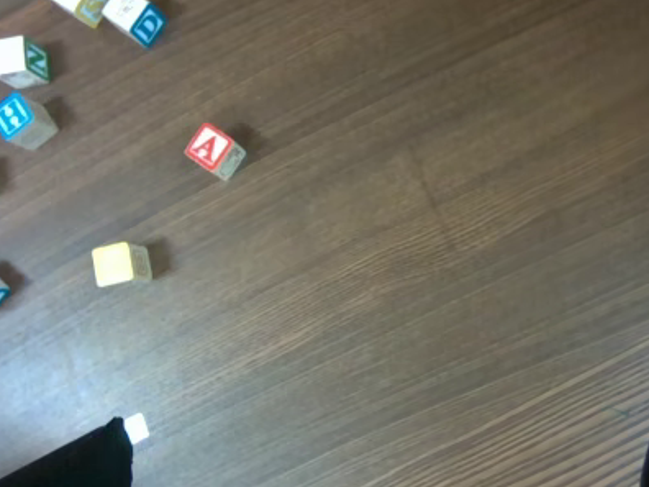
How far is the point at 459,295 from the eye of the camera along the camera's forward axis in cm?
40.6

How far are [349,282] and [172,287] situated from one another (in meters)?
0.15

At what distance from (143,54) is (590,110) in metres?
0.38

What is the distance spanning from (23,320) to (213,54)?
0.908ft

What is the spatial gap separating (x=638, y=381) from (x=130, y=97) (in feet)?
1.56

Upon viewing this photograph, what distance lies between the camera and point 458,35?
435mm

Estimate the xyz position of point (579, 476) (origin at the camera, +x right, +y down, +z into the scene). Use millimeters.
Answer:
(190, 174, 371)

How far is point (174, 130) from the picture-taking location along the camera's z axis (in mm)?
473

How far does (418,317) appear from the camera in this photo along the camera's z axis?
410mm

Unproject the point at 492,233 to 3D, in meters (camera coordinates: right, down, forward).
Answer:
(0.133, -0.008, 0.408)

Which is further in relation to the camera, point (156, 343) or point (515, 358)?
point (156, 343)

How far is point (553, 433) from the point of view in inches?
14.90

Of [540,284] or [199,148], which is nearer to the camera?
[540,284]

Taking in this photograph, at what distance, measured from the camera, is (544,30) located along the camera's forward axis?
16.59 inches

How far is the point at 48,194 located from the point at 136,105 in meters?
0.11

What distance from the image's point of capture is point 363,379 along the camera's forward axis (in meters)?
0.41

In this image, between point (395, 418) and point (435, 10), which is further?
point (435, 10)

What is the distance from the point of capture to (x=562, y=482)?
1.221 feet

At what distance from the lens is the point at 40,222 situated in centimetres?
48.5

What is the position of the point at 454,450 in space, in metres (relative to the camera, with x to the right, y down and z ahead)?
(0.100, 0.157, 0.391)

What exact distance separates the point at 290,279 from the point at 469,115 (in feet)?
0.65
